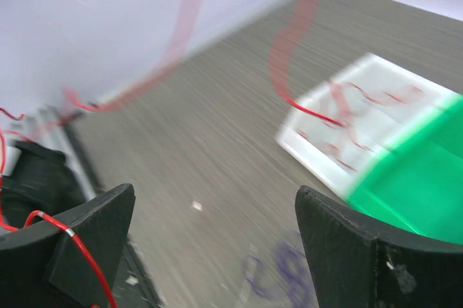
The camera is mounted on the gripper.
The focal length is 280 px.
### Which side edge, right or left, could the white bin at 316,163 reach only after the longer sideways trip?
Left.

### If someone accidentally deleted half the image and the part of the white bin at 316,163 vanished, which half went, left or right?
Right.

